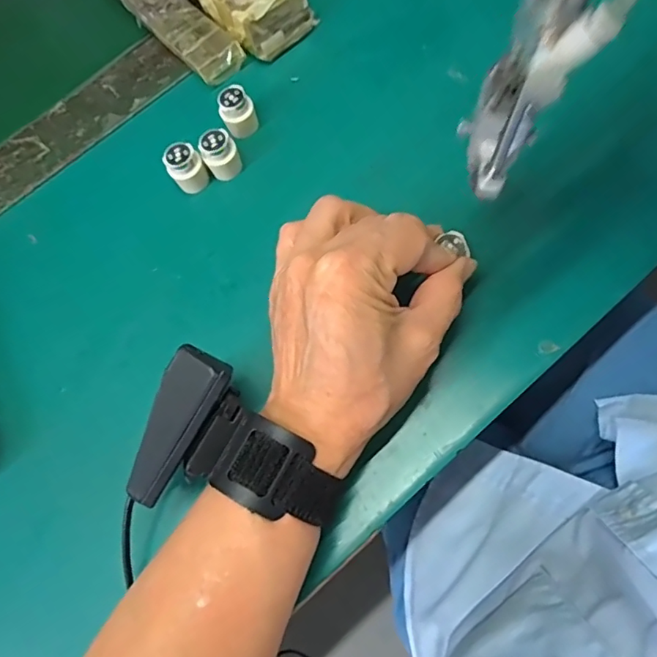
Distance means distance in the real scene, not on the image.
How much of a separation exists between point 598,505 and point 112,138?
0.388 metres

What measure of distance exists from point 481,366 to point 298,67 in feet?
0.773

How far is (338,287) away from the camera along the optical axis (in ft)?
0.671

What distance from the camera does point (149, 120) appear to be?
0.356 metres

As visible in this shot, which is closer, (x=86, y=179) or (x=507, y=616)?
(x=507, y=616)

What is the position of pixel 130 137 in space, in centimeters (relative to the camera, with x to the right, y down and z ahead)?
(-13.3, -12.8, 35.3)

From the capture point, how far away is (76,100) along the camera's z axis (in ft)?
1.212

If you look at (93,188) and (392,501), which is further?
(93,188)

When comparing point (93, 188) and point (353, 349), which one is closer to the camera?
point (353, 349)

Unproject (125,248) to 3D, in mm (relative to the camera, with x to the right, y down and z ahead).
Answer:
(-127, -50, 329)

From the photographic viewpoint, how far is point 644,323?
0.459m

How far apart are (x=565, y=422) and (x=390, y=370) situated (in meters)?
0.307

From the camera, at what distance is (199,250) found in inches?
12.67

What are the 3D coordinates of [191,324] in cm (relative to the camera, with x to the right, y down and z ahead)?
(-8.0, -0.2, 30.4)

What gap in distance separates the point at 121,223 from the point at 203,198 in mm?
55

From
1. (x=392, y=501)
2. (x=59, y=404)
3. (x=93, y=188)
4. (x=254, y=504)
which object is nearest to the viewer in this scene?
(x=254, y=504)

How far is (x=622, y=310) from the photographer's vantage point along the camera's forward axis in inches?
20.00

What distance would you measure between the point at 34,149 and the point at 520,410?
1.483 ft

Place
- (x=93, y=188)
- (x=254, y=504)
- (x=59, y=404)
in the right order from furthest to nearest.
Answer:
(x=93, y=188)
(x=59, y=404)
(x=254, y=504)

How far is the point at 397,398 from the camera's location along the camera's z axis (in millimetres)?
223

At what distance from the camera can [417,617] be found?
40.8 centimetres

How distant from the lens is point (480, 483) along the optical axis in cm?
41.8

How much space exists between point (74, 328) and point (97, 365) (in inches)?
1.14
